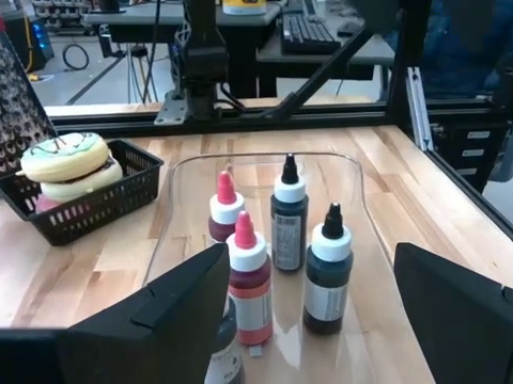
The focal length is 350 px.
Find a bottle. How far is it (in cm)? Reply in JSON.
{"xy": [330, 255], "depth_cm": 23.7}
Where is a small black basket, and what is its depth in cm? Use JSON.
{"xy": [64, 223], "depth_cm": 36.2}
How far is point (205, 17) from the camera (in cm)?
51.4
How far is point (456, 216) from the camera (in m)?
0.425
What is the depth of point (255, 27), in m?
0.826
